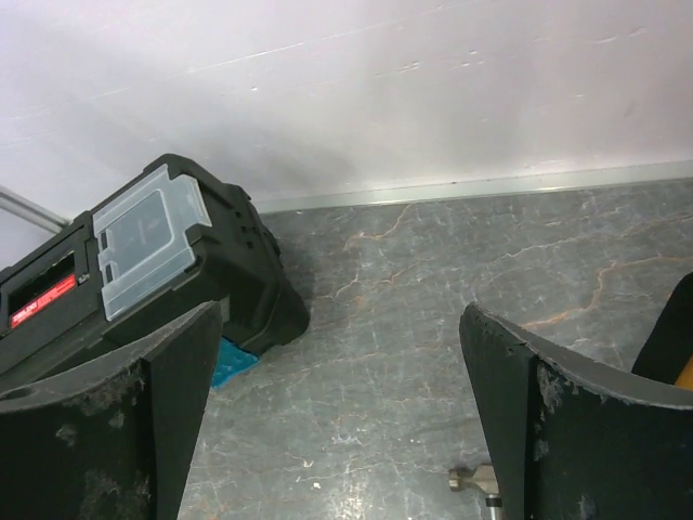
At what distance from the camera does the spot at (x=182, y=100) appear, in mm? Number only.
497

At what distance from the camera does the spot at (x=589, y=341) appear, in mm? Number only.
423

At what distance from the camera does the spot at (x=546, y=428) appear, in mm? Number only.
88

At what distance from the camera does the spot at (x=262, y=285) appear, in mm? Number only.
435

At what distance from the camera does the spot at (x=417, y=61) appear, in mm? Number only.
402

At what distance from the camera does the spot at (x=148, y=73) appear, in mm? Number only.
465

